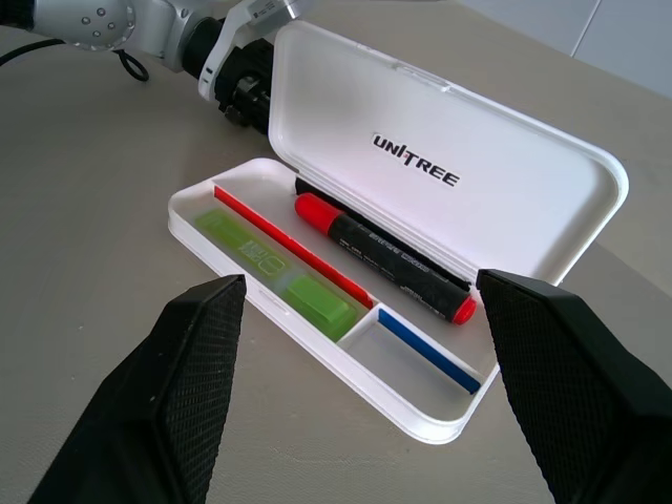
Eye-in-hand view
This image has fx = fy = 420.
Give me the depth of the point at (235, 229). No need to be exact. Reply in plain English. Close to 0.24 meters.
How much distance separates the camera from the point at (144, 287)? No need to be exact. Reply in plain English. It's roughly 0.22 meters from the lens.
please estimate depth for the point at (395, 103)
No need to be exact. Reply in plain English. The depth is 0.22 meters.
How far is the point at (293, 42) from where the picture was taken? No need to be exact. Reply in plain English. About 0.24 meters.
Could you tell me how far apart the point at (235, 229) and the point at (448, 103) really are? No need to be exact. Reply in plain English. The distance is about 0.13 meters.
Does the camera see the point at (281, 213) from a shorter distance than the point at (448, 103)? no
